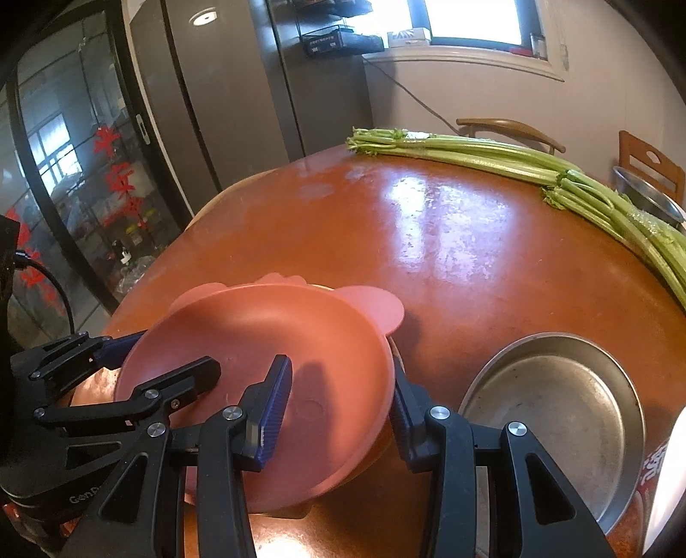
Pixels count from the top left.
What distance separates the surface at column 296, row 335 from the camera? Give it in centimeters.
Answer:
15.3 cm.
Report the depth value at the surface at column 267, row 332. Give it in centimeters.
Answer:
16.1 cm.
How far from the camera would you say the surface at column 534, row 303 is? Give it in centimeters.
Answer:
16.3 cm.
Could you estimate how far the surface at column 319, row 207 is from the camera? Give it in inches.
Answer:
12.3 in.
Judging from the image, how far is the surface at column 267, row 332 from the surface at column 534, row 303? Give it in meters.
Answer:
0.195 m.
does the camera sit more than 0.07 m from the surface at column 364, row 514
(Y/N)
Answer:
Y.
